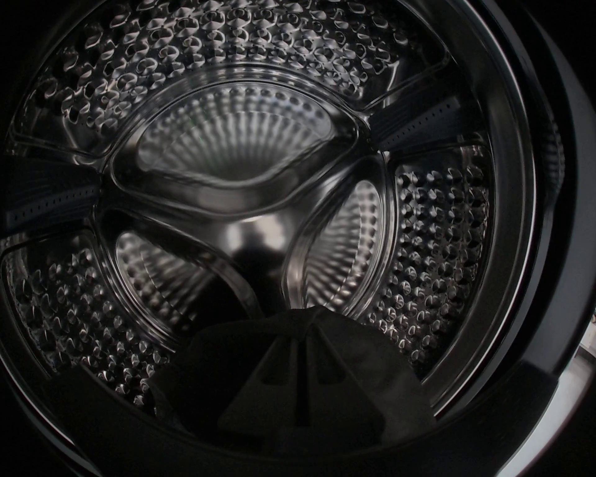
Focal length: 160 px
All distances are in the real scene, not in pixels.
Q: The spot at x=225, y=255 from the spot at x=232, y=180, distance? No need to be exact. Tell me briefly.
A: Around 9 cm, point to point.
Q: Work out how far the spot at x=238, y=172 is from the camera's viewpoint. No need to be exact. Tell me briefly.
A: Estimated at 18 cm.
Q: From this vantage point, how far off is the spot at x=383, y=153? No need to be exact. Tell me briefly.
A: 24 cm, roughly.
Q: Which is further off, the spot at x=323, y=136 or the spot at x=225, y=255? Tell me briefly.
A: I'd go with the spot at x=323, y=136.
